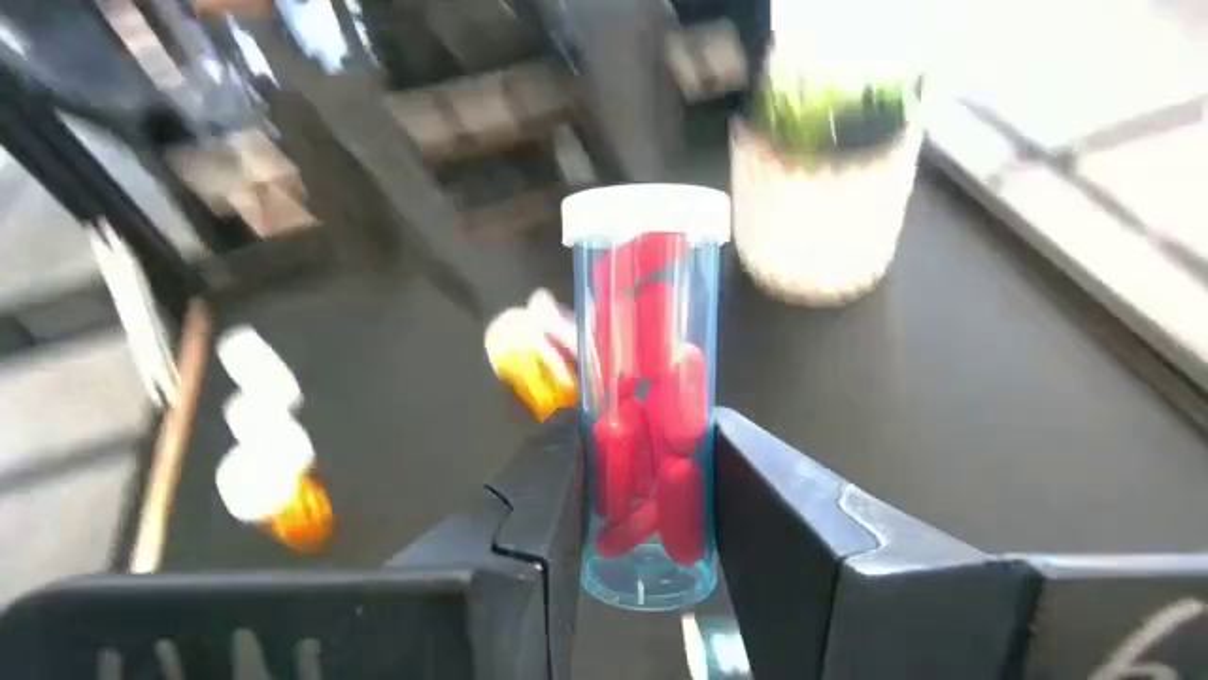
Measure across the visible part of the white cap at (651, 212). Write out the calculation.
Actual span ~ 2.5 cm
Endpoints: (563, 214), (729, 212)
Span in the image = sqrt((729 - 563)**2 + (214 - 212)**2) = 166 px
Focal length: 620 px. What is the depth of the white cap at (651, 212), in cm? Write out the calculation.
Depth = focal length * actual span / span in the image = 620 * 2.5 / 166 = 9.3 cm
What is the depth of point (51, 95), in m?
0.464
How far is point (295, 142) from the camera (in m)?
0.158
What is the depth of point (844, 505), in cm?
6.9
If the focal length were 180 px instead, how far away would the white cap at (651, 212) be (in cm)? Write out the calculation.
Depth = focal length * actual span / span in the image = 180 * 2.5 / 166 = 2.7 cm
